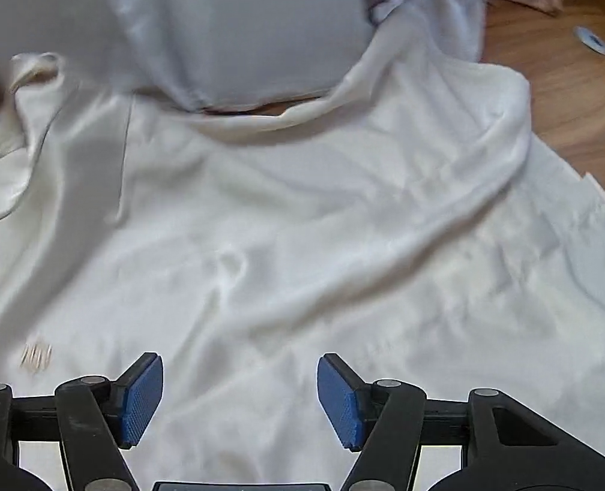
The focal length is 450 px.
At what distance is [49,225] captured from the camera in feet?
0.85

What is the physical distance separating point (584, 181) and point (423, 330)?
9.45 inches

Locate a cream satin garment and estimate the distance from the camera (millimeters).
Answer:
(247,219), 279 millimeters

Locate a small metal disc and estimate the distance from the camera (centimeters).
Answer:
(595,42), 51.5 centimeters

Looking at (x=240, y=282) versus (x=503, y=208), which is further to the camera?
(x=503, y=208)

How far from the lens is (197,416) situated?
0.21m

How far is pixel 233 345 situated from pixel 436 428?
16.2 cm

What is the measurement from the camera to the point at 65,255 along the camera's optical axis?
10.01 inches

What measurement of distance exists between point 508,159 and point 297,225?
191mm

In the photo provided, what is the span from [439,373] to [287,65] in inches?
10.05

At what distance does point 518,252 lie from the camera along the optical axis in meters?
0.29

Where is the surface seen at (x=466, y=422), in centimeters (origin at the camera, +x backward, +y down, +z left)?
(-9.0, 3.9, -3.7)

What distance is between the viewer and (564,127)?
38.7cm

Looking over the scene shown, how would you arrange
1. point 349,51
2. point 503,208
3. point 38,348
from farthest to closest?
point 349,51 > point 503,208 > point 38,348

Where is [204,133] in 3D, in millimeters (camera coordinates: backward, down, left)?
(-312, -81, 69)

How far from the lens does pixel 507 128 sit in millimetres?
358

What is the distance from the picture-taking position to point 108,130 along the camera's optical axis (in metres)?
0.27

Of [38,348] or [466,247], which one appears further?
[466,247]

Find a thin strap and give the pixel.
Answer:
[30,148]

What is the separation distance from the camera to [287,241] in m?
0.28
